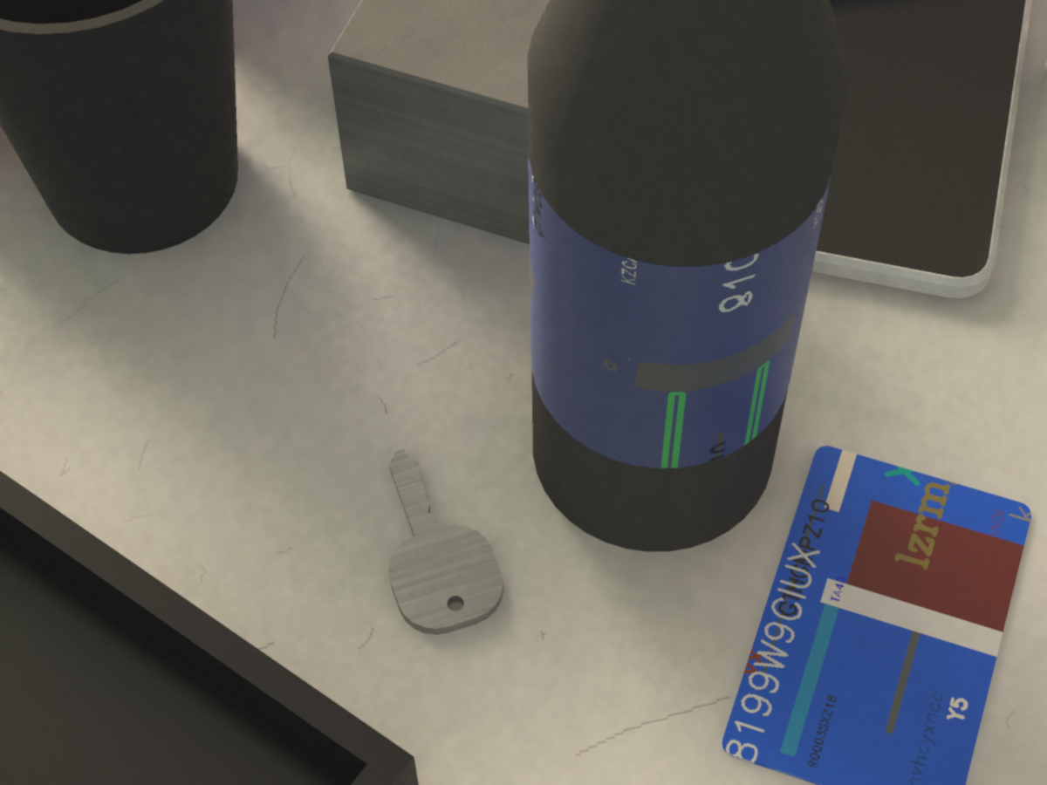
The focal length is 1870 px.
Prompt: For this image, is the camera closer to point [892, 565] or not, when compared with point [645, 151]?
Response: no

Prompt: What is the direct line distance between the key at pixel [439, 563] and the card at pixel [879, 628] in centimetres?
Response: 10

Prompt: Tell me which of point [608, 294] and the key at pixel [439, 563] is more distant from the lens.
Response: key at pixel [439, 563]

Prompt: Point [661, 147] or point [215, 270]: which one is nearer the camera?
Response: point [661, 147]

